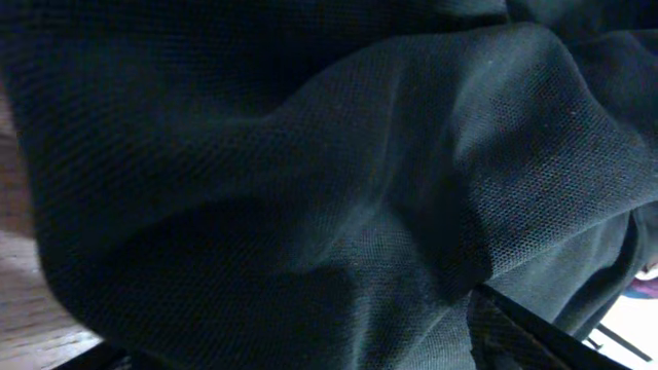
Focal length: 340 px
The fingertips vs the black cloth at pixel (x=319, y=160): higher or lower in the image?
lower
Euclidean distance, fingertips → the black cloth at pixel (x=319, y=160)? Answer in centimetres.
~4.9 centimetres
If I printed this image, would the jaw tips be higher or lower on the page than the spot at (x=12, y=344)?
higher
